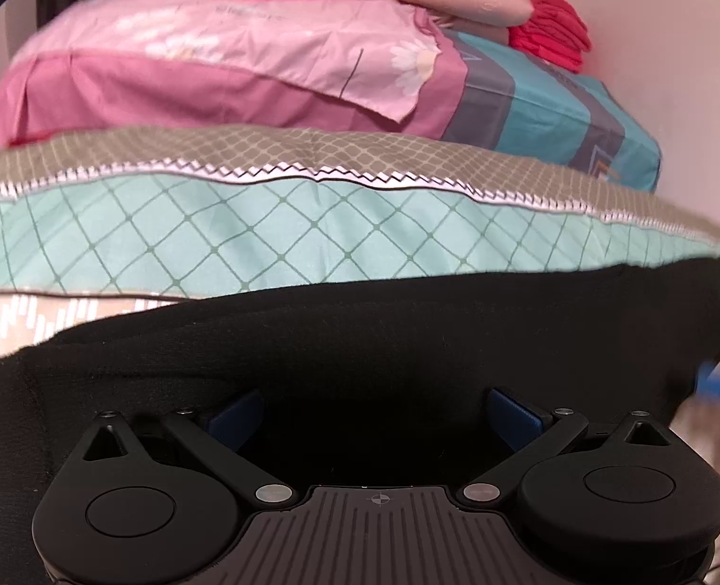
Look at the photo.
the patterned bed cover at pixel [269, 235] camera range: 19 centimetres
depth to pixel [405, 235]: 21 centimetres
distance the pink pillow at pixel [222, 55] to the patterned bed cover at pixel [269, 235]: 53 centimetres
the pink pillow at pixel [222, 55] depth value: 49 centimetres
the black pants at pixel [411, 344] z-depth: 16 centimetres
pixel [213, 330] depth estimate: 14 centimetres
